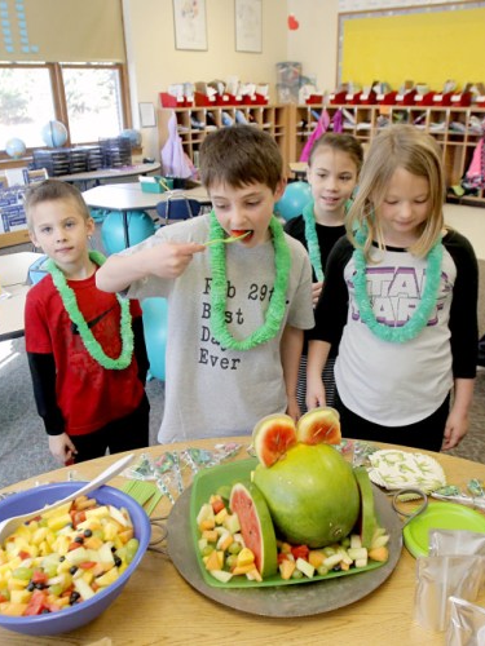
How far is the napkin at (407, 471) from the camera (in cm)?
125.8
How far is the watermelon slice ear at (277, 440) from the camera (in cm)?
102.6
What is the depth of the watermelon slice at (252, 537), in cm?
93.9
